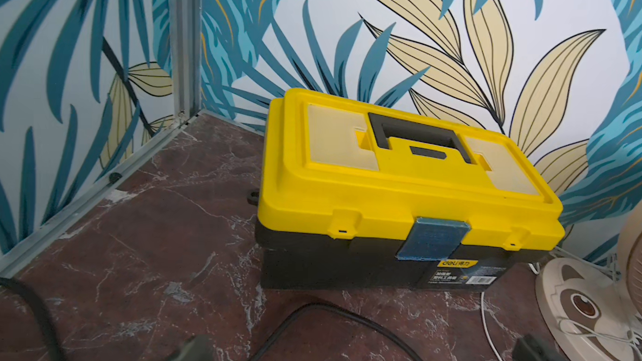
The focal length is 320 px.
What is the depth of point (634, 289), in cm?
36.6
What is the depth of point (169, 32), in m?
0.485
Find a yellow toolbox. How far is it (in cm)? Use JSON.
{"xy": [401, 200], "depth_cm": 29.0}
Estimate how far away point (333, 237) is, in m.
0.289
